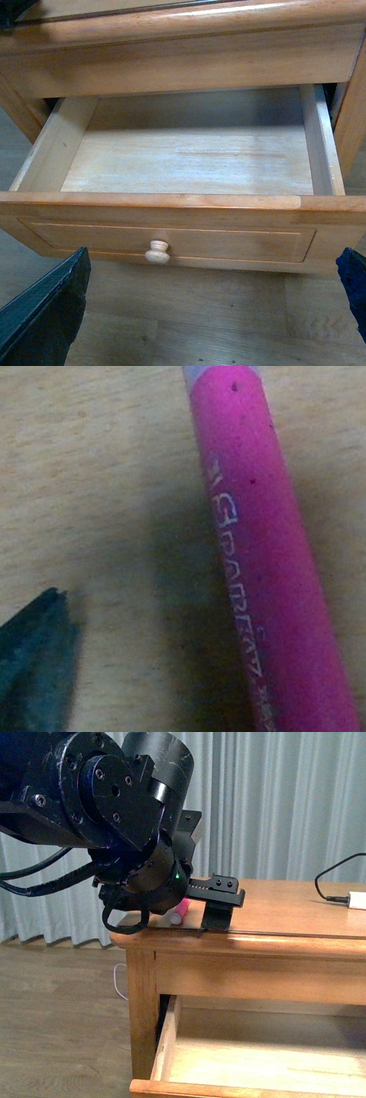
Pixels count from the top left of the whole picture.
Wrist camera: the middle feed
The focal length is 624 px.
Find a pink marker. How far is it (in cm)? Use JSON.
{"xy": [260, 576], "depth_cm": 10.1}
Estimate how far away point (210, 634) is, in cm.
11.1
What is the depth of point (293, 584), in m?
0.100
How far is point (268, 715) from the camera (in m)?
0.092
